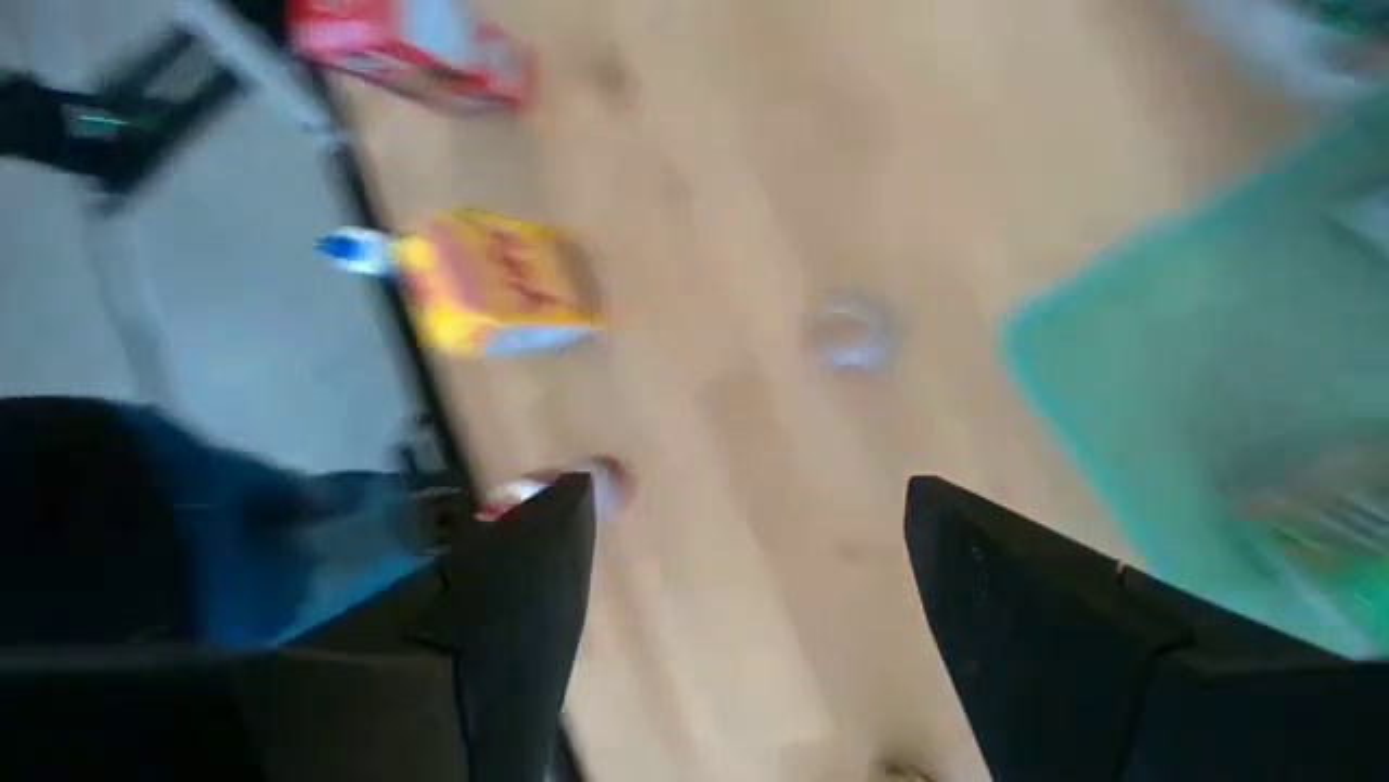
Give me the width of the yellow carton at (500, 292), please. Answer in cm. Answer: 8.3 centimeters.
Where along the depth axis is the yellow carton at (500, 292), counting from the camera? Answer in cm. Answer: 38.4 centimeters.
